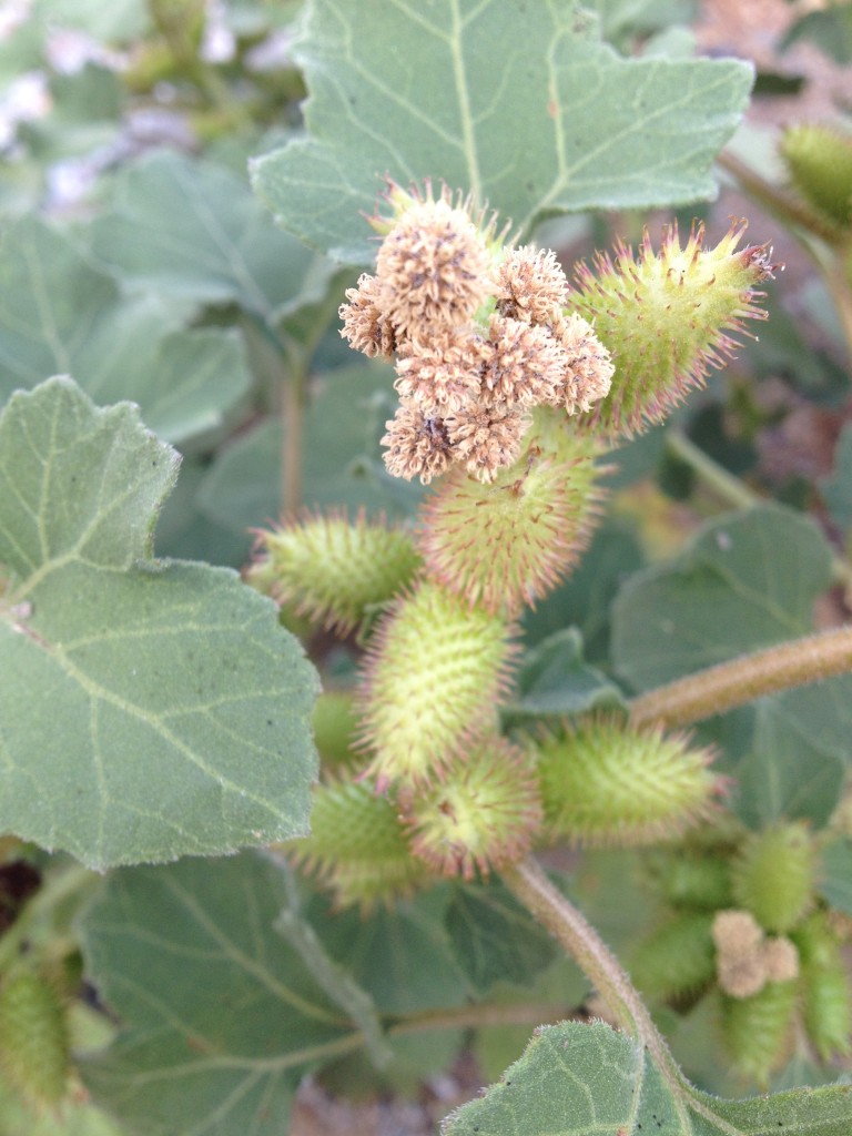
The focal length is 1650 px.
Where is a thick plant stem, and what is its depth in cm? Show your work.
Location: (590, 959)
Opposite edges: (516, 863), (681, 1082)
Apparent span = √((681 − 516)² + (1082 − 863)²) = 274 px
Real span ≈ 3.0 cm
Distance from the camera = focal length × real span ÷ apparent span = 1650 × 3.0 ÷ 274 = 18.1 cm
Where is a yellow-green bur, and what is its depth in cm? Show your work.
Location: (665, 321)
Opposite edges: (595, 423), (742, 225)
Apparent span = √((742 − 595)² + (423 − 225)²) = 247 px
Real span ≈ 2.4 cm
Distance from the camera = focal length × real span ÷ apparent span = 1650 × 2.4 ÷ 247 = 16.0 cm
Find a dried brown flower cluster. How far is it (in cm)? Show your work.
Location: (469, 342)
Opposite edges: (396, 188), (515, 460)
Apparent span = √((515 − 396)² + (460 − 188)²) = 297 px
Real span ≈ 2.7 cm
Distance from the camera = focal length × real span ÷ apparent span = 1650 × 2.7 ÷ 297 = 15.0 cm
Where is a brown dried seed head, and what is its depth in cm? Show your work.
Location: (432, 269)
Opposite edges: (416, 334), (446, 200)
Apparent span = √((446 − 416)² + (334 − 200)²) = 137 px
Real span ≈ 1.2 cm
Distance from the camera = focal length × real span ÷ apparent span = 1650 × 1.2 ÷ 137 = 14.5 cm
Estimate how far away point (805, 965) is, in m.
0.210
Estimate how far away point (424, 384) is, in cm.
14.8
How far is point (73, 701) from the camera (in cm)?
16.8
